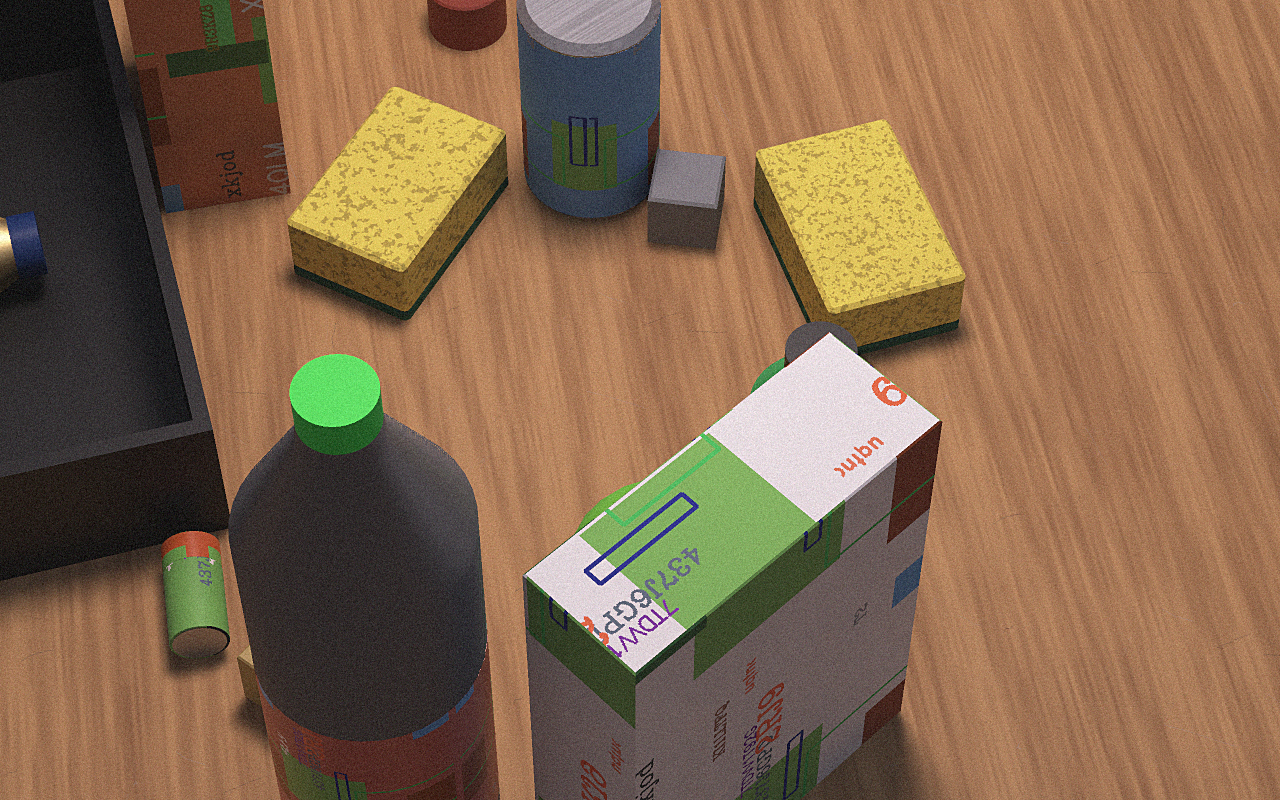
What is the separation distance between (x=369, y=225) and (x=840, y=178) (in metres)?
0.222

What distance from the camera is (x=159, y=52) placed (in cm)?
132.8

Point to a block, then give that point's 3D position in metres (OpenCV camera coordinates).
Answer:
(686, 199), at (0.022, -0.095, 1.380)

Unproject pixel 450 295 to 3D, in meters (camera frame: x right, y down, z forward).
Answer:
(-0.090, -0.050, 1.388)

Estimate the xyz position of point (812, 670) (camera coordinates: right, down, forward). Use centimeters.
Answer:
(6.7, 10.6, 114.3)

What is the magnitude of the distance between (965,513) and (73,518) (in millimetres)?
394

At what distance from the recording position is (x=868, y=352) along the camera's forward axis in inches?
53.79

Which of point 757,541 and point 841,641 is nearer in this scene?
point 757,541

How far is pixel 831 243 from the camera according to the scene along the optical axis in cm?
135.5

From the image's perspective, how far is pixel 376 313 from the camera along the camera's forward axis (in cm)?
138.1

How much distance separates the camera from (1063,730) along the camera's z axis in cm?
124.8

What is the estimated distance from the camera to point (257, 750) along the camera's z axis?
4.074 ft

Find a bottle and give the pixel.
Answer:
(365, 602)

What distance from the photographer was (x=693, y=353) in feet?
4.486

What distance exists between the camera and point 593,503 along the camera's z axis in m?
1.317

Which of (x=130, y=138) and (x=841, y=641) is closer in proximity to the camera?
(x=841, y=641)

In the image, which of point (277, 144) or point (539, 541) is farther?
point (277, 144)

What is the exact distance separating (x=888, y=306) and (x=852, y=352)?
0.245m

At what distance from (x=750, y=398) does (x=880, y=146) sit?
334 millimetres
